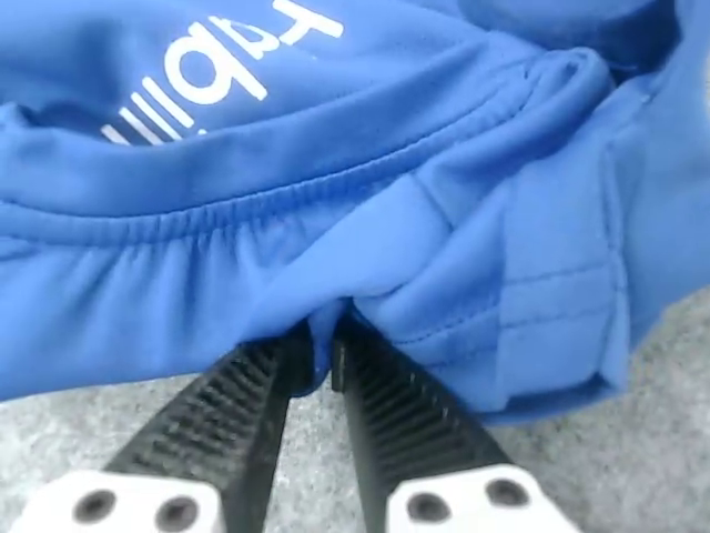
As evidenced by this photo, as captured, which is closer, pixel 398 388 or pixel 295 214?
pixel 398 388

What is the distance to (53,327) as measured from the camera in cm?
11.6

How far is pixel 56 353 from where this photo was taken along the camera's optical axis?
117mm

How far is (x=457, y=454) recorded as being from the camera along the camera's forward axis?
83 mm

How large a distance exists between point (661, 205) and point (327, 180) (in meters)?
0.074

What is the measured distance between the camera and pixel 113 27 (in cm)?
11.8

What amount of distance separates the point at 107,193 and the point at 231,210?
0.091 ft

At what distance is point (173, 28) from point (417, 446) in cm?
10.6

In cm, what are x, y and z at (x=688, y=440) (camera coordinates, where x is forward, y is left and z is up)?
(13.2, -8.9, -4.7)

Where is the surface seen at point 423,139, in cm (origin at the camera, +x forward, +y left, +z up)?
(12.4, -1.8, 3.0)

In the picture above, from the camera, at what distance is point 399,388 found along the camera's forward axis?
0.100m

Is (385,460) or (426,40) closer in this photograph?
(385,460)

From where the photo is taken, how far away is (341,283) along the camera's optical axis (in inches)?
4.38

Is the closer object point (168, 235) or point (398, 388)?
point (398, 388)

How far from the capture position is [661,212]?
10.8 cm

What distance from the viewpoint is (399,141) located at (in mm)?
125
